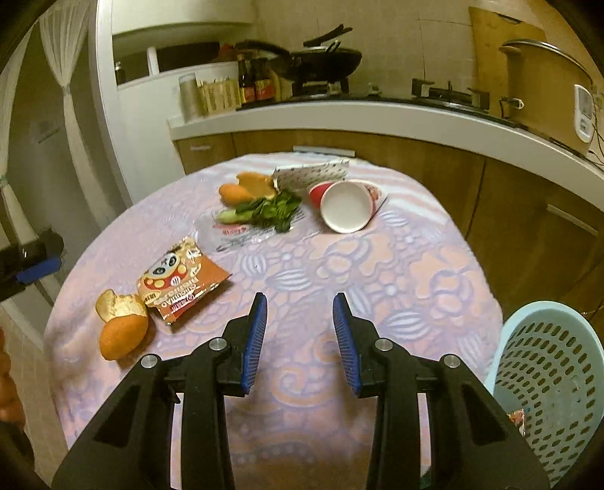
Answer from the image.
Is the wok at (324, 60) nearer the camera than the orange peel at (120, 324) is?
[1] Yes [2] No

[2]

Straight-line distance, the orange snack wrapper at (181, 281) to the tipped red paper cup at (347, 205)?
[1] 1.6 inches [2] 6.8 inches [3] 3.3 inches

[2]

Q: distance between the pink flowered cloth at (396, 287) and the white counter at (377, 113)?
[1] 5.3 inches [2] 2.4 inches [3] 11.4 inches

[3]

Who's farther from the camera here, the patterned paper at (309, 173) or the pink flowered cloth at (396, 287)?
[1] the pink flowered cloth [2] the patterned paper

[2]

